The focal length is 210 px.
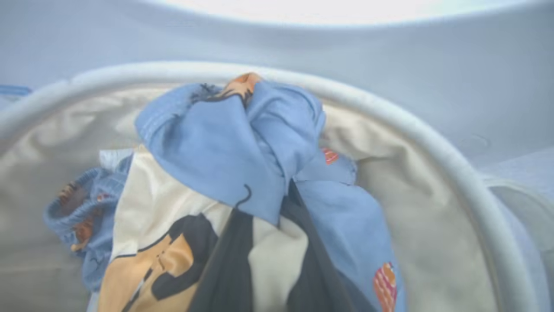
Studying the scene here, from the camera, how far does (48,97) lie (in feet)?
0.430

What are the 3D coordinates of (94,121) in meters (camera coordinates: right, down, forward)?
(-0.136, -0.023, 0.159)

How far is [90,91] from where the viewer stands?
13.8cm

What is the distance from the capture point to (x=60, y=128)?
0.497ft

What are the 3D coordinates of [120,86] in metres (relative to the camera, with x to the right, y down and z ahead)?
(-0.099, -0.042, 0.137)

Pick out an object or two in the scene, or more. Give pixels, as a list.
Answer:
- clothes [225,151]
- basket [415,130]

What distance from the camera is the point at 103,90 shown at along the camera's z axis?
13.9cm

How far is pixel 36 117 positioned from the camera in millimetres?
136

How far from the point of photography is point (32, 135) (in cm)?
14.1

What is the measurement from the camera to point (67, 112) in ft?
0.480

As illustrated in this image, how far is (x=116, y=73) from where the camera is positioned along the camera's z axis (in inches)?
5.21
